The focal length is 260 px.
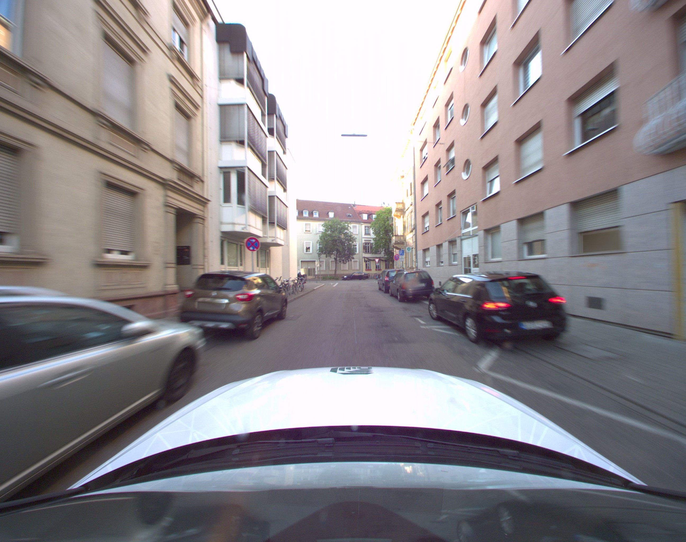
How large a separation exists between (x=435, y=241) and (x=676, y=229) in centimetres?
1318

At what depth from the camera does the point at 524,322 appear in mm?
4700

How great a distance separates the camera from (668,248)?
4.72 metres

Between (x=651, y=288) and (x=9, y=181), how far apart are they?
12.2 metres

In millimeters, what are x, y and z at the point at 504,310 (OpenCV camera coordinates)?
(2936, 759, 4816)

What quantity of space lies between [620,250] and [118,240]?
12026mm

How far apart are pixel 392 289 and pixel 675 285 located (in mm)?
10741

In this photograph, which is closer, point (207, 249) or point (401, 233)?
point (207, 249)

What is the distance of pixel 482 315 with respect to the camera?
5.02 m

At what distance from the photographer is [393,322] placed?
7.44m

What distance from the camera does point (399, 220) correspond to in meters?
29.9

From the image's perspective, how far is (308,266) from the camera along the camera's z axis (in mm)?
52345

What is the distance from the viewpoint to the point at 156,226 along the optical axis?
25.9ft

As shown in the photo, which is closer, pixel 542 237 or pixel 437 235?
pixel 542 237

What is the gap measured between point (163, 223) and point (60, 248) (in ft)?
10.0

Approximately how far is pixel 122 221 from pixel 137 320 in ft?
20.1

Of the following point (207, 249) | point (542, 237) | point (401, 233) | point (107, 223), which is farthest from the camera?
point (401, 233)

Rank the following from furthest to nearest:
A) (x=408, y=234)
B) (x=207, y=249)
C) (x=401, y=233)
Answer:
(x=401, y=233)
(x=408, y=234)
(x=207, y=249)

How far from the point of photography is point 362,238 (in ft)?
184

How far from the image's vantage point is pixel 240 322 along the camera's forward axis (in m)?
5.72

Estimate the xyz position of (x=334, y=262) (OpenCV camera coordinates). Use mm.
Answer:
(-2812, -1447, 53891)

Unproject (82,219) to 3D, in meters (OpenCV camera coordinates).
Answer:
(-5.91, -1.10, 5.72)

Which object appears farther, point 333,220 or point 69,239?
point 333,220
